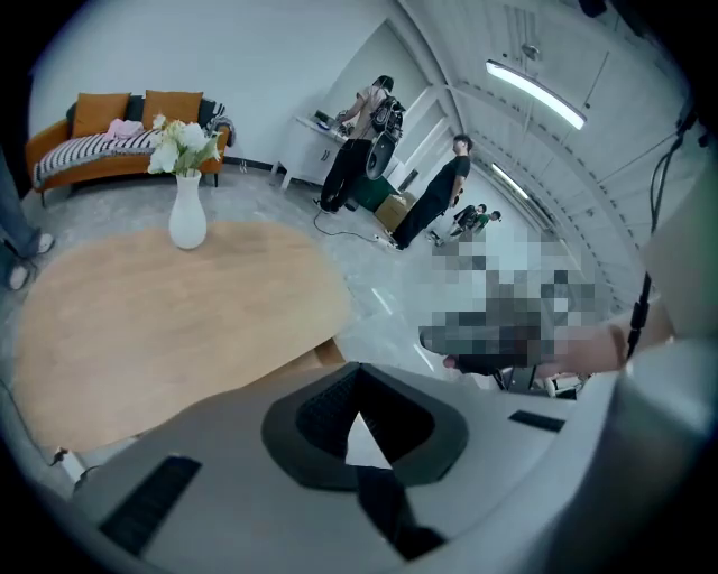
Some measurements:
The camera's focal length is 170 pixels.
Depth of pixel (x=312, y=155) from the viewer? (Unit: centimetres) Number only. 157.8
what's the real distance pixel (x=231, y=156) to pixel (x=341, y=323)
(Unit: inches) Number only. 88.3
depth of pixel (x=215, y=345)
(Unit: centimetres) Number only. 27.3
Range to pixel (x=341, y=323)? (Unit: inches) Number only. 19.5
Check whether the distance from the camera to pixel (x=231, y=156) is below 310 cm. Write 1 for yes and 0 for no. 1
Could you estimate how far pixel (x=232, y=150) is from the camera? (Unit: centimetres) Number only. 132.2
